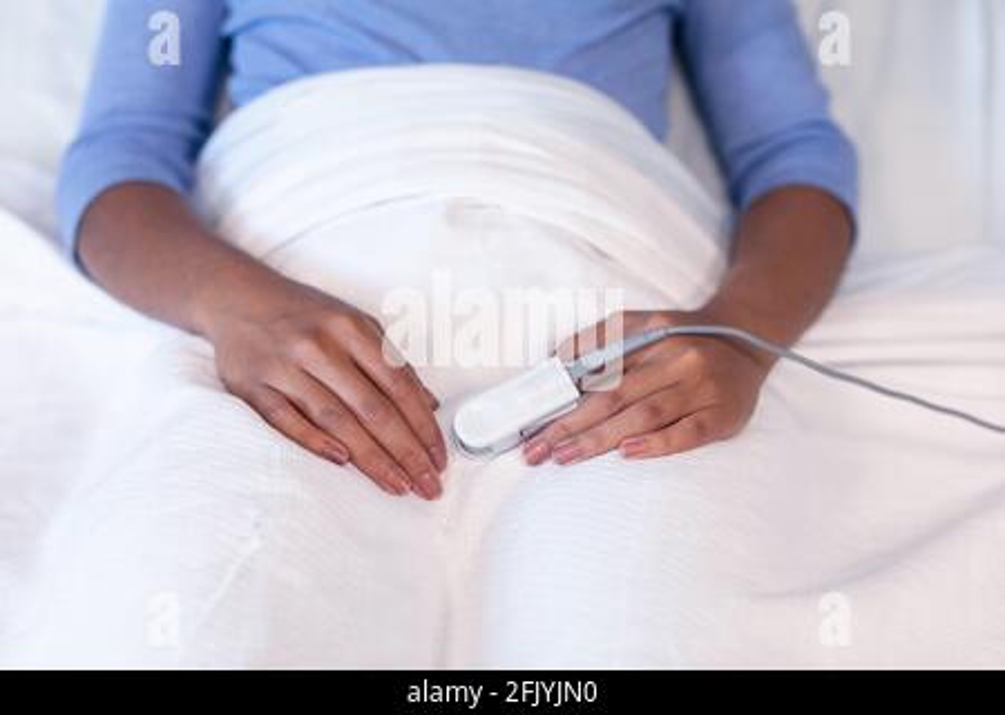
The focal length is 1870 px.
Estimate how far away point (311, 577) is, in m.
0.81
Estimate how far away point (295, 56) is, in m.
1.06
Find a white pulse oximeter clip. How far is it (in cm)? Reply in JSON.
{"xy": [514, 410], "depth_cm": 88.5}
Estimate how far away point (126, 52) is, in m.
1.05
